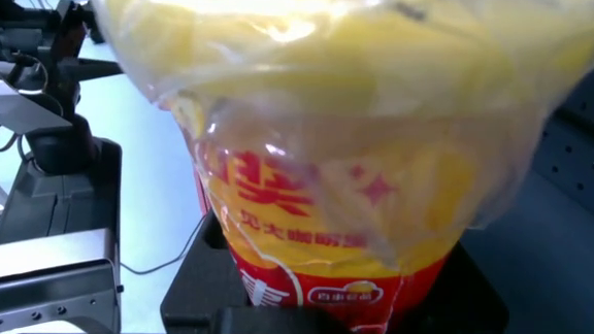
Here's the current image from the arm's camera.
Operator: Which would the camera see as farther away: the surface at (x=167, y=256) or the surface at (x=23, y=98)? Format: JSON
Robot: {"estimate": "surface at (x=167, y=256)"}
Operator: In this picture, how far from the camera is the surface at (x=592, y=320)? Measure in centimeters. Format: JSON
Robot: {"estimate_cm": 24.4}
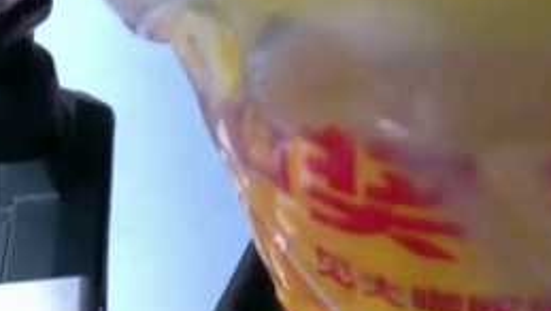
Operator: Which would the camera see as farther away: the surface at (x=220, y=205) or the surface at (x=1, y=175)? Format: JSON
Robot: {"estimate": "surface at (x=220, y=205)"}
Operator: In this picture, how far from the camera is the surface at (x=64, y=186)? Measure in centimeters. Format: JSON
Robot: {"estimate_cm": 50.0}
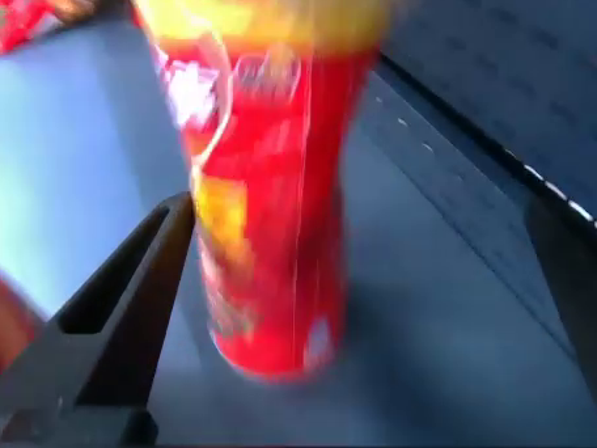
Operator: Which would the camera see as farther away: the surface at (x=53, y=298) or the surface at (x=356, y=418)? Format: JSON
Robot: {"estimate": "surface at (x=53, y=298)"}
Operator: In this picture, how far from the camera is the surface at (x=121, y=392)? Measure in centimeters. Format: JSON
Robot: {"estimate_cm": 8.3}
